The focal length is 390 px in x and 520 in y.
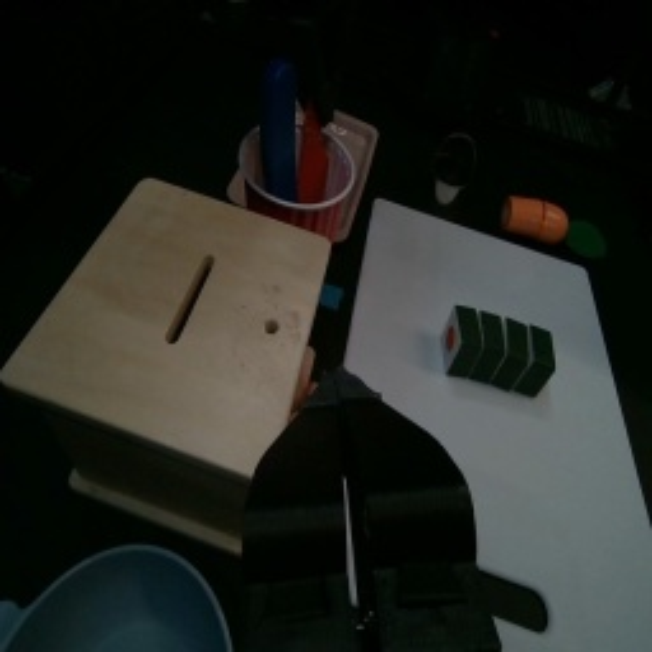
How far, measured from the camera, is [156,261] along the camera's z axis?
242mm

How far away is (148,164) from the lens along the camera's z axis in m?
0.475

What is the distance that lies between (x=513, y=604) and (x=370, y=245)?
286mm

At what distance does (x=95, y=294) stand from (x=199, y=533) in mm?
136

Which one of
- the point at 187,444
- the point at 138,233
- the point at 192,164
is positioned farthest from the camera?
the point at 192,164

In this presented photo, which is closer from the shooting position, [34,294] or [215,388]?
[215,388]

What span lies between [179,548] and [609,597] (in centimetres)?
30.6

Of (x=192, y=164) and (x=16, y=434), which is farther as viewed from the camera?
(x=192, y=164)

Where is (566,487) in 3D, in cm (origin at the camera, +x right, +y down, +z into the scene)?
(19.7, 9.9, 32.1)

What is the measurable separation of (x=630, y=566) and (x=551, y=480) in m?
0.066

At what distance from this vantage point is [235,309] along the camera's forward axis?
0.230 metres

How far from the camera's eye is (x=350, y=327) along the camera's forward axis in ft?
1.241

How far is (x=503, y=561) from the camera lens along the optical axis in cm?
28.2

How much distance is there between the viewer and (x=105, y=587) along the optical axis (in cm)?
21.9

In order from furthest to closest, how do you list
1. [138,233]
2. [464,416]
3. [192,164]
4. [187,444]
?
1. [192,164]
2. [464,416]
3. [138,233]
4. [187,444]

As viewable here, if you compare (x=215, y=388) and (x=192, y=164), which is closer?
(x=215, y=388)

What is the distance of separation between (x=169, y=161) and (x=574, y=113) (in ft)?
2.366

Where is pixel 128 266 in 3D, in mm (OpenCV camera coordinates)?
(-121, -28, 237)

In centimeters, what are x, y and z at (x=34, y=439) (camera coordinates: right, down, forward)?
(-21.9, 6.3, 29.0)

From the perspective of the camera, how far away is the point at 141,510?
27.0 cm

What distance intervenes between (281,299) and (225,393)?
0.192 feet

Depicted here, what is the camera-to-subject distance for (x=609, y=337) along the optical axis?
42.3 cm

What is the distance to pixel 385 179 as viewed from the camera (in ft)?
1.717
